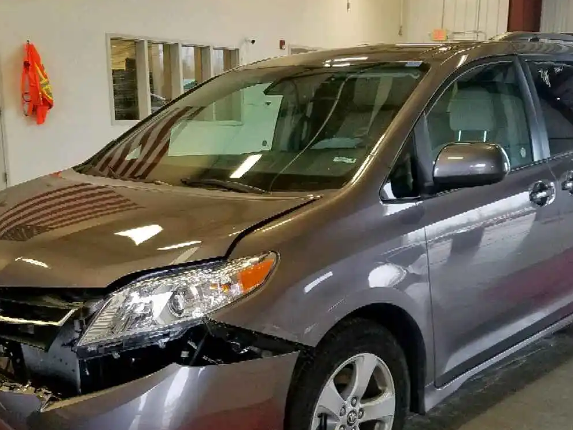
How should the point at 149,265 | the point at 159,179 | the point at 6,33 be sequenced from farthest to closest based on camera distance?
the point at 6,33, the point at 159,179, the point at 149,265

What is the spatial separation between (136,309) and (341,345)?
2.12 ft

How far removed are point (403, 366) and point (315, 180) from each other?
0.71m

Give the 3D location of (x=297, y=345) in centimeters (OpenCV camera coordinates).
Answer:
(3, 37, 200)

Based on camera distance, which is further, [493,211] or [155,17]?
[155,17]

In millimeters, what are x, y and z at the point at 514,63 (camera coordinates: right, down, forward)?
(999, -662, 3074)

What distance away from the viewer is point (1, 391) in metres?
1.94

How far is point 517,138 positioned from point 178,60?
953 centimetres

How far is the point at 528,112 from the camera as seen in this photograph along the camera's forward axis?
307cm

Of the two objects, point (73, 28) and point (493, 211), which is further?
point (73, 28)

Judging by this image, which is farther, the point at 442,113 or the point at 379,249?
the point at 442,113

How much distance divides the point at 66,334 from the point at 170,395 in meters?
0.32

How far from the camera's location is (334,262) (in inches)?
83.1

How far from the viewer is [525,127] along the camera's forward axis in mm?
3040

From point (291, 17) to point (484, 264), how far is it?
37.7ft

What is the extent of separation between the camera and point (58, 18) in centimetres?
1018

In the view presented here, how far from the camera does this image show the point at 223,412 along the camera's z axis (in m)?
1.86

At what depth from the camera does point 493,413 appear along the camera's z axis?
3.09m

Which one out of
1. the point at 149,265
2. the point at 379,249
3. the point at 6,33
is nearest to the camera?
the point at 149,265

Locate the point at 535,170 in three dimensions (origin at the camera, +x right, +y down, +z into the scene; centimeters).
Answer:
(107, -19, 298)

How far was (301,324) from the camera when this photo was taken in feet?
6.59

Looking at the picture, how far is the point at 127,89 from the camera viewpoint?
37.1 feet

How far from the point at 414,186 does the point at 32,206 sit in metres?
1.30
